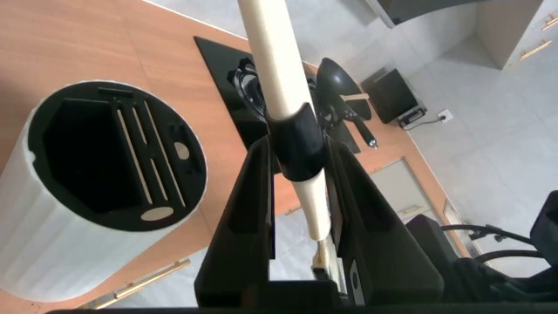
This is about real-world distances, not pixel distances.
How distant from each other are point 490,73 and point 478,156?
21.75 inches

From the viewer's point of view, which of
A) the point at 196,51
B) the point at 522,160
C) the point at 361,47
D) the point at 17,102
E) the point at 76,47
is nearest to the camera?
the point at 17,102

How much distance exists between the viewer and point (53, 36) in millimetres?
438

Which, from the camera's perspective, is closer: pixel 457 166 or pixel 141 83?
pixel 141 83

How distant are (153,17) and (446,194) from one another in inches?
83.45

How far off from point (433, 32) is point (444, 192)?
1.108m

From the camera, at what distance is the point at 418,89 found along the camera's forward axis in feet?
6.667

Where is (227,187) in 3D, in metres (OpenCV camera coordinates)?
(-0.101, 0.053, 0.572)

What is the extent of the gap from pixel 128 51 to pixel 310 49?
840 mm

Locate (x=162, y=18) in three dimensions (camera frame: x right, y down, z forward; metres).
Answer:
(-0.278, -0.345, 0.679)

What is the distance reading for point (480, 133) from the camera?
1.886m

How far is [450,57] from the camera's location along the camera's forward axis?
6.305 ft

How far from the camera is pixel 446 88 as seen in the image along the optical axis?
1.956 m

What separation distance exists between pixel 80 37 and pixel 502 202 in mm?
2366

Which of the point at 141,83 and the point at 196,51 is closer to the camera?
the point at 141,83

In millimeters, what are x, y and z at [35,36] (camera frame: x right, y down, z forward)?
(-361, -187, 416)

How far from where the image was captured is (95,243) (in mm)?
194

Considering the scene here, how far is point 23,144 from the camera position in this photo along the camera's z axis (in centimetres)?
16.8

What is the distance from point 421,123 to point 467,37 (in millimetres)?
623

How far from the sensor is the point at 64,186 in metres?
0.177

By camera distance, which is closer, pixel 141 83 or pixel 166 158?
pixel 166 158

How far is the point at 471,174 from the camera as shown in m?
1.937

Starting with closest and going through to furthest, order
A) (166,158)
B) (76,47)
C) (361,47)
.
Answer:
(166,158) < (76,47) < (361,47)
